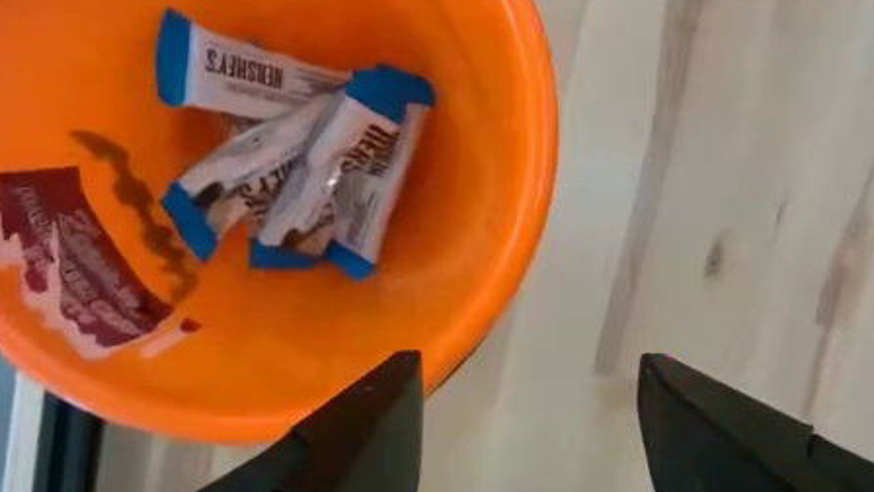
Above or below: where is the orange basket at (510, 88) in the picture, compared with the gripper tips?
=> The orange basket at (510, 88) appears above the gripper tips in the picture.
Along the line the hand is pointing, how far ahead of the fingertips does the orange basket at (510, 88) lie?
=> Something like 8.1 cm.
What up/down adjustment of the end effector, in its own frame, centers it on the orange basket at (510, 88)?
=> It's 4.3 cm up.
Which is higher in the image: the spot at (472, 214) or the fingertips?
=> The spot at (472, 214) is higher in the image.
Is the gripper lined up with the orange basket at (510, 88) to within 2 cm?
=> No.
